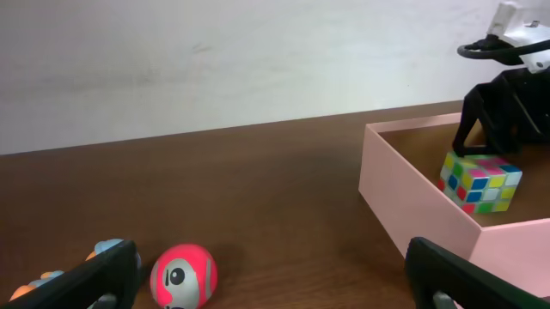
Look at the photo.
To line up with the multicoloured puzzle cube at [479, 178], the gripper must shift right.
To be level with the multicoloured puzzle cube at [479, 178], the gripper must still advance 19 cm.
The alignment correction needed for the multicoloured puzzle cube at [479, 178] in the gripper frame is 22 cm to the right and 8 cm down.
